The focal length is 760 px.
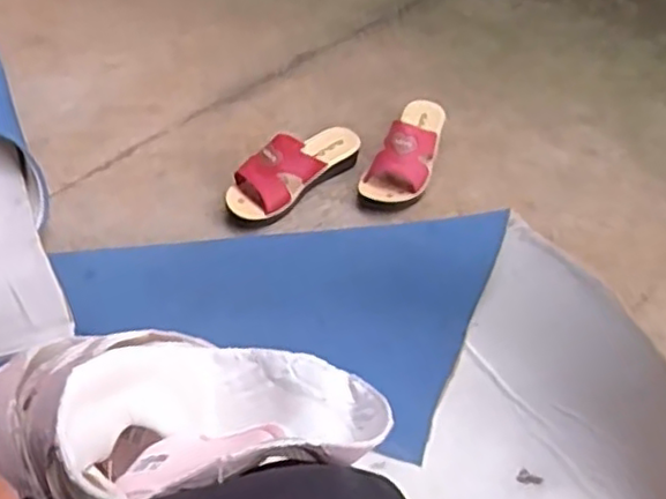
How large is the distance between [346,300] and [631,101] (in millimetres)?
670

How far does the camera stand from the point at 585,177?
44.36 inches

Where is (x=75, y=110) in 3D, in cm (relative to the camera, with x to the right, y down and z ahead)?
(-40.3, -21.8, 117.8)

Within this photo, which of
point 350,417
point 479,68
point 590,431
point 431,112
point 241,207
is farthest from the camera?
point 479,68

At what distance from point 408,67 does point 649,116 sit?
39.7 cm

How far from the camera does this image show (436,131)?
1114mm

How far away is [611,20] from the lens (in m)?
1.42

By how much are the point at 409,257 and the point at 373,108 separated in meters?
0.40

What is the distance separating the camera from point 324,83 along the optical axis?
1242mm

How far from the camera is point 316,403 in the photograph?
0.50 m

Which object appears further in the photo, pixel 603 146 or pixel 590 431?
pixel 603 146

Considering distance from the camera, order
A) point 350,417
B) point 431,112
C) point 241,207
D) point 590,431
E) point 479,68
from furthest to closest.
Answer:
point 479,68, point 431,112, point 241,207, point 590,431, point 350,417

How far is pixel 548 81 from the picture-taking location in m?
1.28

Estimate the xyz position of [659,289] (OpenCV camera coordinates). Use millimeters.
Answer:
(424, 52, 995)

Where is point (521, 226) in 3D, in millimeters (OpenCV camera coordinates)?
(239, -28, 970)

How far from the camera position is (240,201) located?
1.02m

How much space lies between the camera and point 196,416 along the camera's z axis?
54.6 centimetres

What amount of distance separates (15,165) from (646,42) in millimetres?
1079

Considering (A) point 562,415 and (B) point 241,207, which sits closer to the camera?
(A) point 562,415

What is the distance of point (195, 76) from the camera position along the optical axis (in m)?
1.22

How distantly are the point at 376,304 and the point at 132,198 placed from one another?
40.4 cm

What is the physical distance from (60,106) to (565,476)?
35.51 inches

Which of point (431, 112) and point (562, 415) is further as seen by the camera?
point (431, 112)
